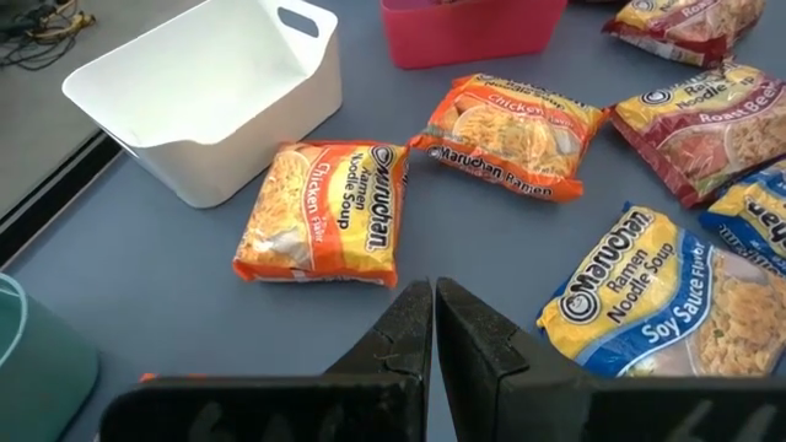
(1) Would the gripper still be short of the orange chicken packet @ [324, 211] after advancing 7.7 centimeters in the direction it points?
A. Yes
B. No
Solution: A.
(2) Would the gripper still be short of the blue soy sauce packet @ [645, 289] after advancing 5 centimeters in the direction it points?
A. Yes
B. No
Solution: A.
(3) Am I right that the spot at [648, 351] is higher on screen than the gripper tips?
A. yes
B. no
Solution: B.
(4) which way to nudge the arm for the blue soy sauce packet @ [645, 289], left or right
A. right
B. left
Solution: A.
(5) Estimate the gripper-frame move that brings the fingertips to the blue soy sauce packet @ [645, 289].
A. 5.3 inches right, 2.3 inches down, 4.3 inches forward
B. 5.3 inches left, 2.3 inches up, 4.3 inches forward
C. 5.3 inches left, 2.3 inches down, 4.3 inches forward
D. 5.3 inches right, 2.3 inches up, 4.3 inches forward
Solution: A.
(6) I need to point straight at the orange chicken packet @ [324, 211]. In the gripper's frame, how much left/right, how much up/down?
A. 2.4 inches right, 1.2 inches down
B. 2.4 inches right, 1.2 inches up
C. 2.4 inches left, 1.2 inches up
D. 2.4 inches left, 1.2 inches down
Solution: D.
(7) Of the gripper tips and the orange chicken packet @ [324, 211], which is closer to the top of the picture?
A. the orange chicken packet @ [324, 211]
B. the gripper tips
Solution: A.
